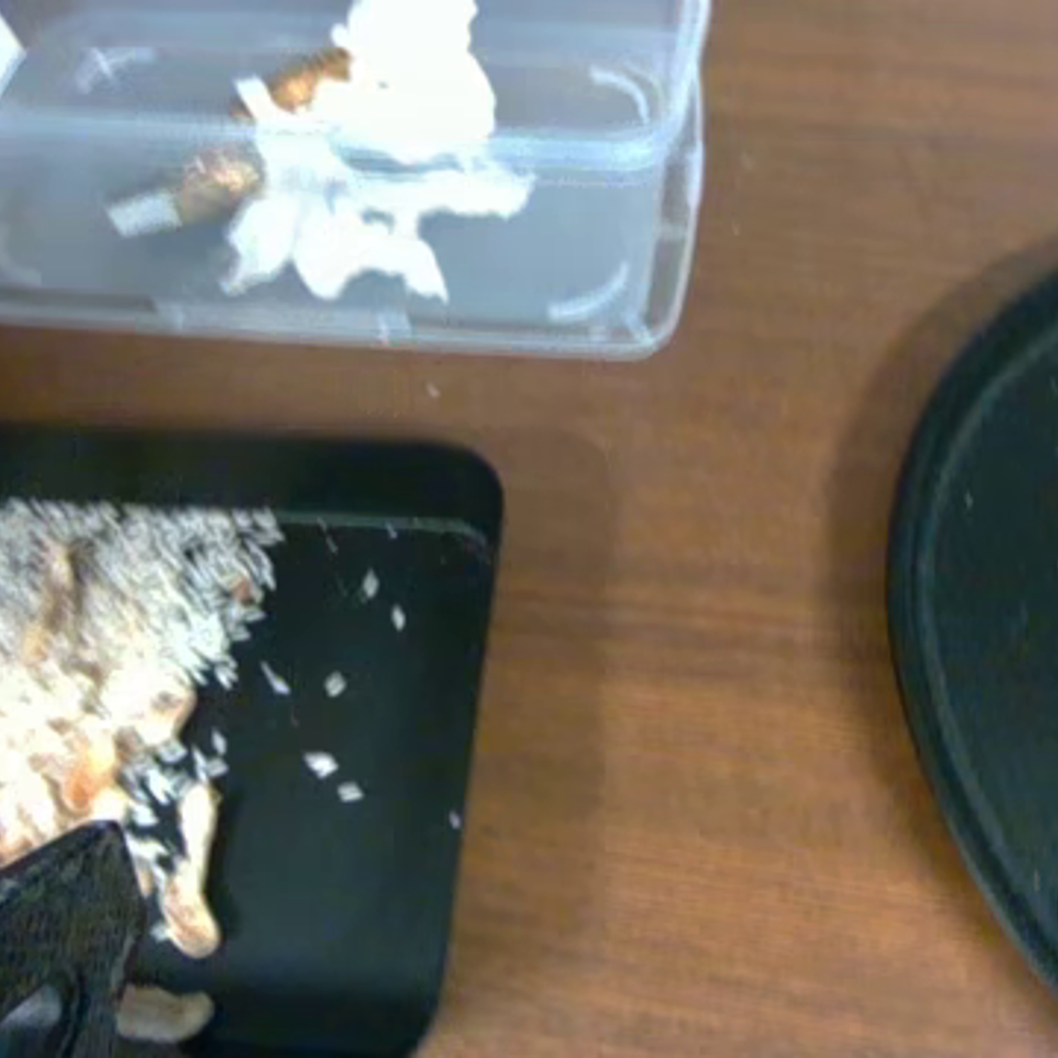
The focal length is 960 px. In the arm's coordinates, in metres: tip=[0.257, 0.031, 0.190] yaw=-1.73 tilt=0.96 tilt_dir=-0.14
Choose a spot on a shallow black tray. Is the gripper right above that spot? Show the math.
Shallow black tray: at (333, 871)
Where the gripper would land: (626, 990)
Error right in the picture ≈ -0.088 m
Error up in the picture ≈ 0.031 m
Picture right, in the arm's axes = (cos(yaw), sin(yaw)) = (cos(-1.73), sin(-1.73)) = (-0.159, -0.987)
Picture up, in the arm's axes = (-sin(yaw), cos(yaw)) = (0.987, -0.159)
Move = error right × picture right + error up × picture up = -0.088 × (-0.159, -0.987) + 0.031 × (0.987, -0.159) = (0.045, 0.082) m
Goal = tip + move = (0.257, 0.031) + (0.045, 0.082) = (0.302, 0.113) m
Length of the move = √(0.045² + 0.082²) = 0.094 m
Lined up (within 0.02 m)? 0.094 ≥ 0.02, so no
